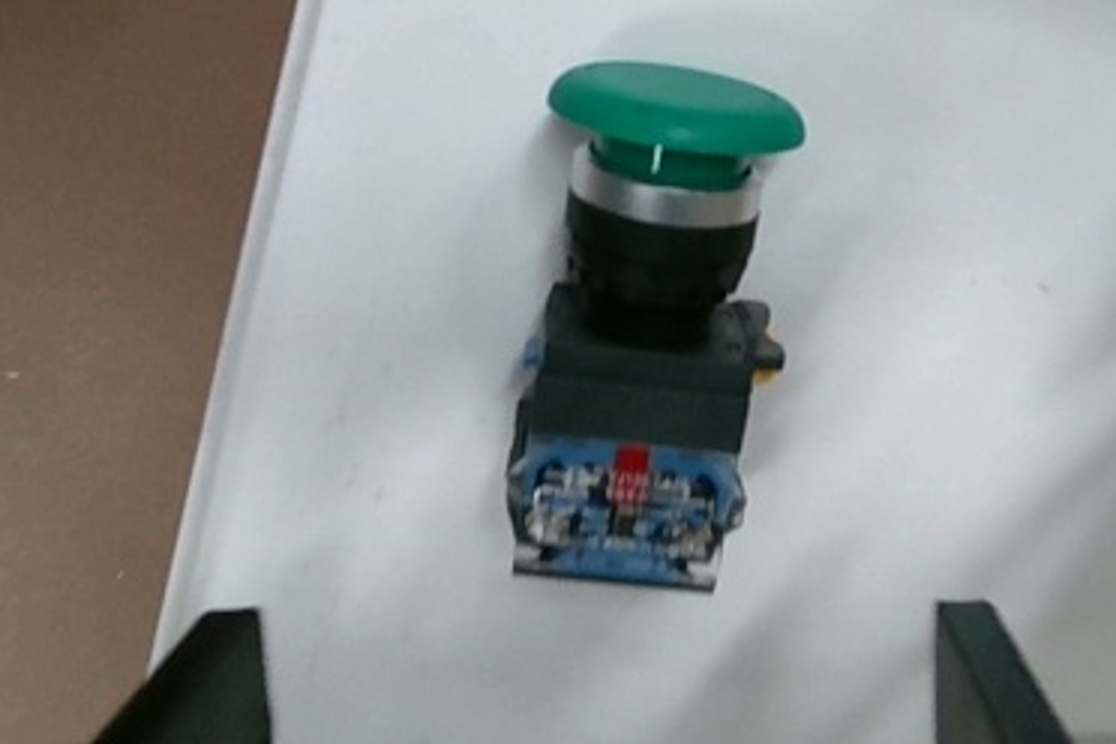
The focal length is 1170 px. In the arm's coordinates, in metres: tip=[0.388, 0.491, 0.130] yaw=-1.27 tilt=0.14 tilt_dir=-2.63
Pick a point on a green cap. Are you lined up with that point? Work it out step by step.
Green cap: at (673, 124)
Going straight down, the gripper lands at: (604, 495)
Offset right in the image ≈ 0.013 m
Offset up in the image ≈ 0.066 m
Image right, in the arm's axes = (cos(yaw), sin(yaw)) = (cos(-1.27), sin(-1.27)) = (0.296, -0.955)
Image up, in the arm's axes = (-sin(yaw), cos(yaw)) = (0.955, 0.296)
Move = offset right × image right + offset up × image up = 0.013 × (0.296, -0.955) + 0.066 × (0.955, 0.296) = (0.067, 0.007) m
Target = tip + move = (0.388, 0.491) + (0.067, 0.007) = (0.455, 0.498) m
Distance to move = √(0.067² + 0.007²) = 0.067 m
Lined up (within 0.02 m)? 0.067 ≥ 0.02, so no
